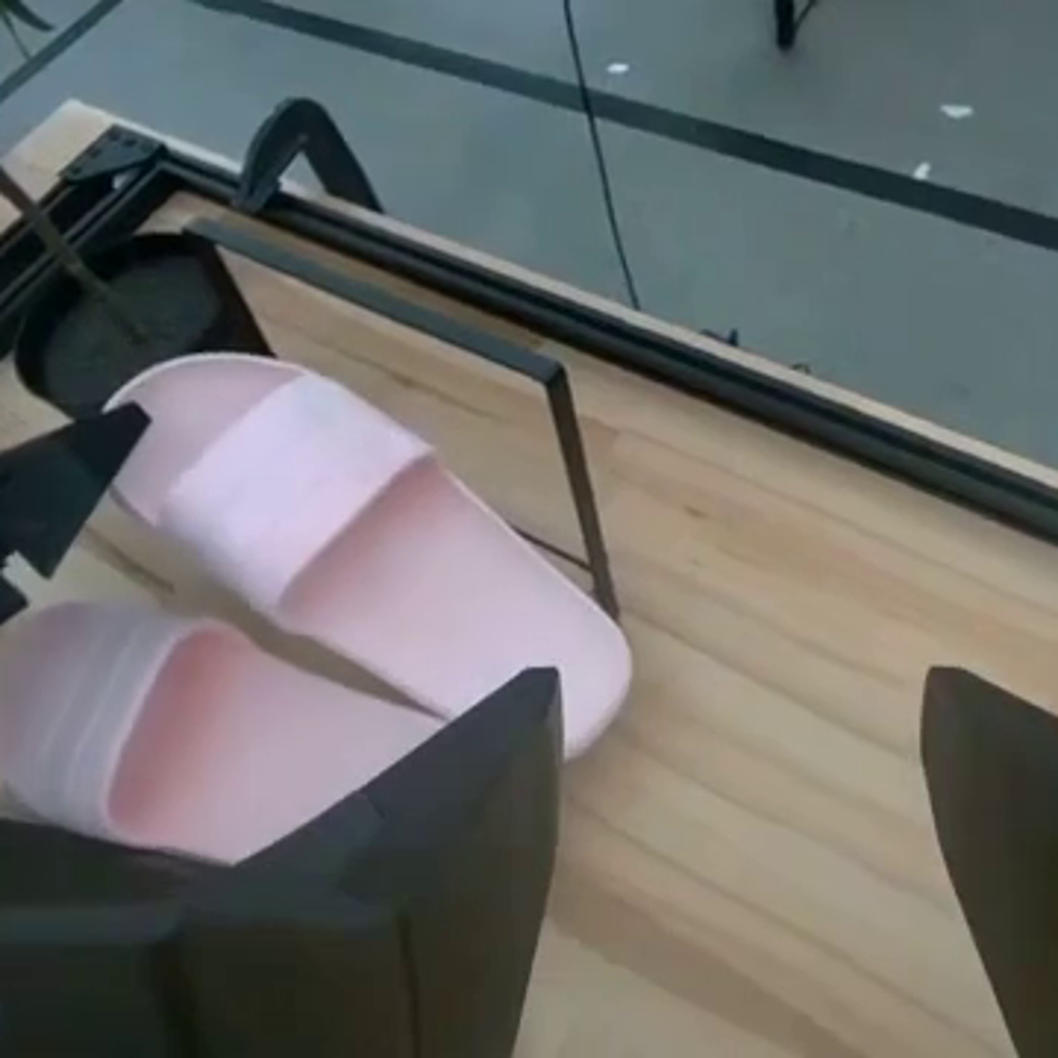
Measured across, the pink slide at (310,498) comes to 9.6 cm.
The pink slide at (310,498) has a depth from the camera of 41.1 cm.
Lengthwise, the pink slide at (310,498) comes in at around 25.4 cm.
